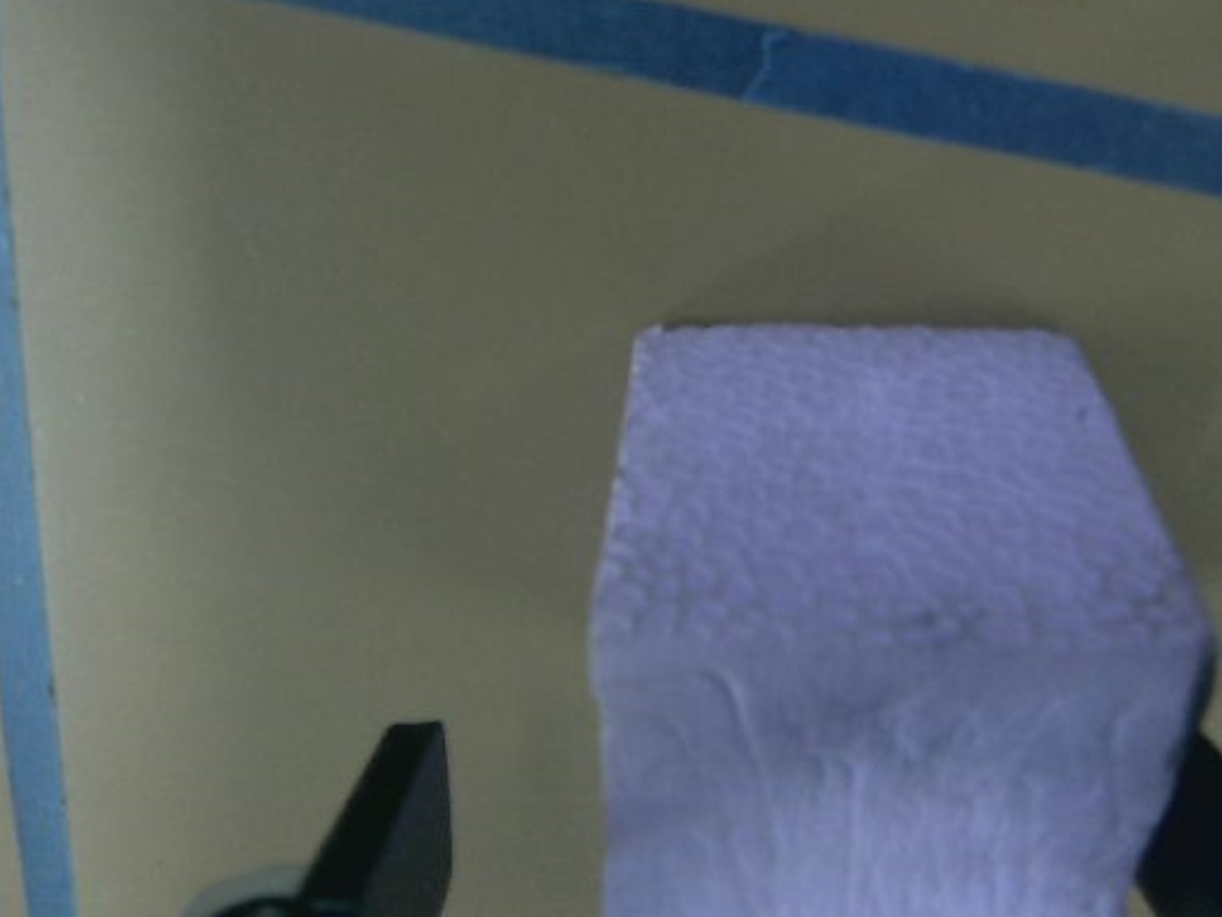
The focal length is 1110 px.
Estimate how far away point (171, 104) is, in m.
0.141
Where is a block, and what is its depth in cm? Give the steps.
Location: (879, 578)
Edge pixels: (592, 620), (1208, 620)
Apparent size = 1208 - 592 = 616 px
Real size ≈ 5.8 cm
Distance from the camera = focal length · real size / apparent size = 1110 · 5.8 / 616 = 10.5 cm
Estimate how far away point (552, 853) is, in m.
0.209
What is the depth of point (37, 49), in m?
0.138
